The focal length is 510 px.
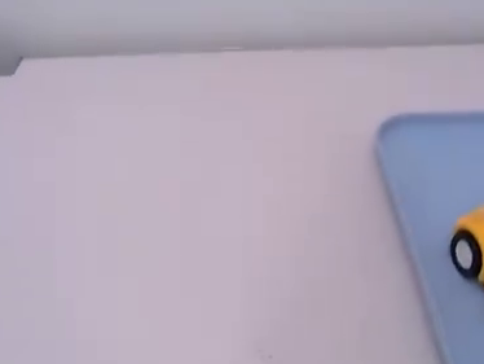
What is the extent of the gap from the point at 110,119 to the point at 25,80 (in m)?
0.117

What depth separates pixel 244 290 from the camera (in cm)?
30.7

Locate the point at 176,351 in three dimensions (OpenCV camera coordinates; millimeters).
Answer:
(-36, 94, 276)

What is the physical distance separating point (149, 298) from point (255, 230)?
0.086 meters

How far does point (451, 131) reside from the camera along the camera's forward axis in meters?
0.414

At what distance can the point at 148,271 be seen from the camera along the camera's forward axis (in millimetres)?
319

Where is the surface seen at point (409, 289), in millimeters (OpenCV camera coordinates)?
(102, 66, 305)

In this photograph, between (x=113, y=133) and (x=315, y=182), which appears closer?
(x=315, y=182)

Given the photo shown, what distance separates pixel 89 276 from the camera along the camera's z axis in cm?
31.6

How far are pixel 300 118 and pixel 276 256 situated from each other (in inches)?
6.14

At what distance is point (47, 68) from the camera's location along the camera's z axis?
0.515 m

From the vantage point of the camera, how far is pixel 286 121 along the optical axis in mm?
438

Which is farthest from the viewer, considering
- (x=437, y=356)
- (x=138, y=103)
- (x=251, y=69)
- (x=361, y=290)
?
(x=251, y=69)

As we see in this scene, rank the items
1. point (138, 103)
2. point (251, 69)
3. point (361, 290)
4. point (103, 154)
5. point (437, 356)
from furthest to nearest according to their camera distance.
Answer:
1. point (251, 69)
2. point (138, 103)
3. point (103, 154)
4. point (361, 290)
5. point (437, 356)

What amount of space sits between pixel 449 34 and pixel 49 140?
1.380 feet

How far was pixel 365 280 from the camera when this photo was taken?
1.019 feet

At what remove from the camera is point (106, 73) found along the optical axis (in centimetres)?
50.4

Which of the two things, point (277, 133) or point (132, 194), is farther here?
point (277, 133)

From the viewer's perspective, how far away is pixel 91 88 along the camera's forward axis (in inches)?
19.04

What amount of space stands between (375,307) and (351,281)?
0.023 meters

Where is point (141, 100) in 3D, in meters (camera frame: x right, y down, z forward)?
(-0.091, -0.073, 0.466)

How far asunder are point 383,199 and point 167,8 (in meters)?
0.306

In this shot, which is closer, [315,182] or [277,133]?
[315,182]
